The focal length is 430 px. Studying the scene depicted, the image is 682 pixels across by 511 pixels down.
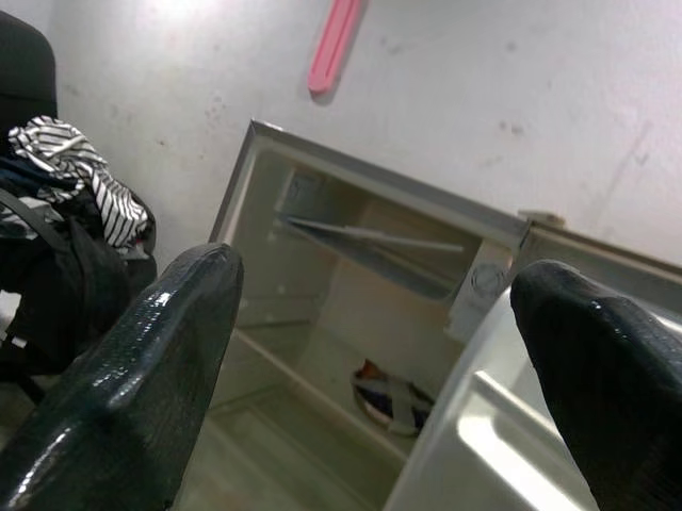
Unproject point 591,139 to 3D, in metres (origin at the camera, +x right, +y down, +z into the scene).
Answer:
(0.473, -0.206, 0.804)

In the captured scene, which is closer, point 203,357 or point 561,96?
point 203,357

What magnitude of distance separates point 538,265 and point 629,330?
0.031 metres

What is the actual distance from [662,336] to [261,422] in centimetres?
89.9

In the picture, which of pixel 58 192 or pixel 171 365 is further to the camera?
pixel 58 192

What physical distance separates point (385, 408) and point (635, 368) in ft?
1.963

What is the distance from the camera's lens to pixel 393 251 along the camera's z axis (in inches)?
27.51

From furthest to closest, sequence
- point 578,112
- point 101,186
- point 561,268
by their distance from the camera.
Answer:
point 101,186 > point 578,112 > point 561,268

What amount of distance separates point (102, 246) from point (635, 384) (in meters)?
1.227

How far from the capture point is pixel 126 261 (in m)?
1.246

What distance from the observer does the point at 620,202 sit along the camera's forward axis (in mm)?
779

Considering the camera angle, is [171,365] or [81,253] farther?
[81,253]

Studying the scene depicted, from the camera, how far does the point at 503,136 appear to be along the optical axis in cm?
87.6

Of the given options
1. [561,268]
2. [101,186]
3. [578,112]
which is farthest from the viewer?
[101,186]

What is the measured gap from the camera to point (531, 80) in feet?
2.810

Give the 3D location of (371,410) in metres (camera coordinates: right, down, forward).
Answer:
(0.043, 0.234, 0.617)

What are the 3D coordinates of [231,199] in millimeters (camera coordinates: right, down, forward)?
(-173, -77, 669)

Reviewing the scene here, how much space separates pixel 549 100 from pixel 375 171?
1.636 ft

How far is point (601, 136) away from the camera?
2.614 ft

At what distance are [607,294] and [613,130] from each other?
0.877 meters

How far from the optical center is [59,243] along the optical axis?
0.946 m

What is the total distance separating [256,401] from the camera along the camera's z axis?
2.940ft

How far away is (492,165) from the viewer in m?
0.884
